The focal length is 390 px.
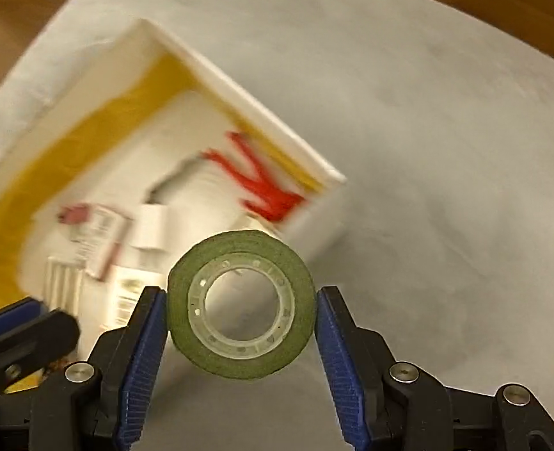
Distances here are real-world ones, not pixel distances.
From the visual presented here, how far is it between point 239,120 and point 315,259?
137 millimetres

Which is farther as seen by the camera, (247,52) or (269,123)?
(247,52)

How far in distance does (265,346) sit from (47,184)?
1.060ft

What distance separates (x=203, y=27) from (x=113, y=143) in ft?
0.612

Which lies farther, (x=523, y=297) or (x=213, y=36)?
(x=213, y=36)

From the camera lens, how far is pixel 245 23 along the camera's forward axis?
0.423m

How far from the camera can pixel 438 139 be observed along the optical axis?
348 millimetres

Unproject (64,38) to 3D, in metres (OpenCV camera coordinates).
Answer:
(-0.314, -0.277, 0.481)

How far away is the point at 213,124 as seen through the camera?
39.3 cm

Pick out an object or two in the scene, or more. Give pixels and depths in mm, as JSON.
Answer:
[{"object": "grey table", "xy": [530, 166], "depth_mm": 324}]

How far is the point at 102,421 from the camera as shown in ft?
0.214

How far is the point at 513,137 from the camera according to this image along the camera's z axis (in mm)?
334

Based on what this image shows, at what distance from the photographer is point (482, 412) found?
0.235ft

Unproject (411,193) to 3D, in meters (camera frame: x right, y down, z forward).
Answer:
(0.121, -0.027, 0.341)

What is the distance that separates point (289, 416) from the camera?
0.312 metres

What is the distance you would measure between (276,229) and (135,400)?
0.271 metres

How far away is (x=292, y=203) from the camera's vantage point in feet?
1.112
